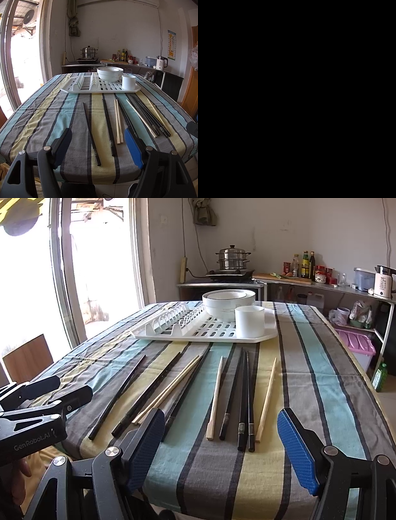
Prompt: Say which is nearer to the lens: point <133, 459> or the pink bin seen at <356, 345>. Answer in a sentence.
Response: It looks like point <133, 459> is nearer.

Prompt: What distance separates point <385, 366> from the camera in centimeters? Answer in a sentence.
Response: I'd estimate 97.3 cm.

Prompt: dist point <105, 476> to the pink bin seen at <356, 345> in centimeters? Tell me briefly.
Response: About 161.1 cm, straight-line.

Prompt: Checking: how far is point <170, 486> from my camera right now in centimeters? Tell me briefly.
Response: Around 16.7 cm.

Prompt: How far are point <188, 230> and point <133, 459> from each other in centimeters? Tell me briefly.
Response: Looks like 191.2 cm.

Prompt: Depth estimate for point <188, 230>, please. Give it in centimeters. Answer in a sentence.
Response: Its depth is about 153.7 cm.

Prompt: Report the depth value at point <105, 476>. Give it in centimeters. Tell me briefly.
Response: Close to 5.9 cm.

